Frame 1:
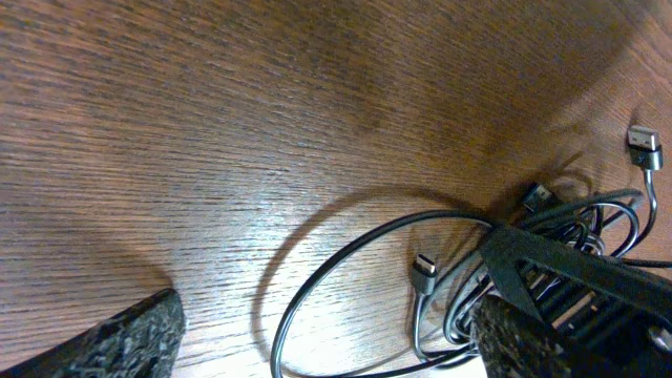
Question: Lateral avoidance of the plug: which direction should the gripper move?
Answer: left

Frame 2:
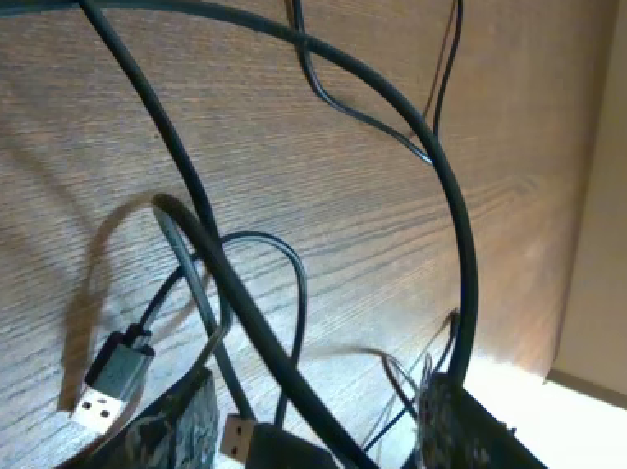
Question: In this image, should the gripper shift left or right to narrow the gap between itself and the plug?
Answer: left

